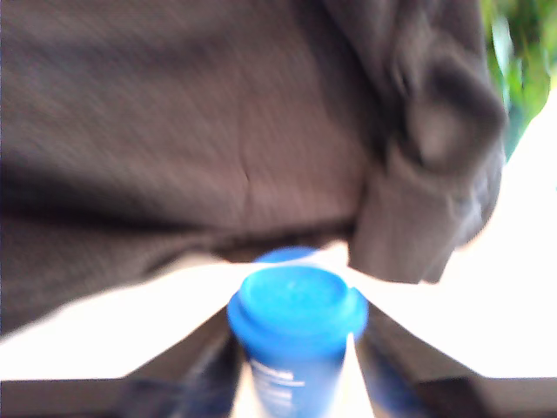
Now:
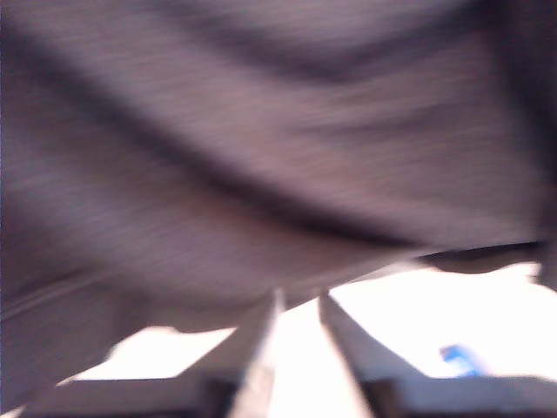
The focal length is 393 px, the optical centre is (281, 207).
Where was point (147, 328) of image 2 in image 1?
out of view
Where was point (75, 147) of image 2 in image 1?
out of view
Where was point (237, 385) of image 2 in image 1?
on the gripper
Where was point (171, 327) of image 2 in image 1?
out of view
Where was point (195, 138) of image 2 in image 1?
out of view
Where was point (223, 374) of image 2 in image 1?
on the gripper
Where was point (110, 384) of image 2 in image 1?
on the gripper
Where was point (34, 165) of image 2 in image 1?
out of view
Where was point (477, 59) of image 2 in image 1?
out of view
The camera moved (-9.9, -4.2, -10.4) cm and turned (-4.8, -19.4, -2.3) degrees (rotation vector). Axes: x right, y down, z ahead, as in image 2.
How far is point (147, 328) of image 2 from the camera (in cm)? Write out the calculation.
Same point in image 1: out of view, so can't triangulate
Depth by eye ≈ 35.4 cm
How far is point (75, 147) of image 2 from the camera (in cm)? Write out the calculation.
Same point in image 1: out of view, so can't triangulate
Depth by eye ≈ 25.2 cm
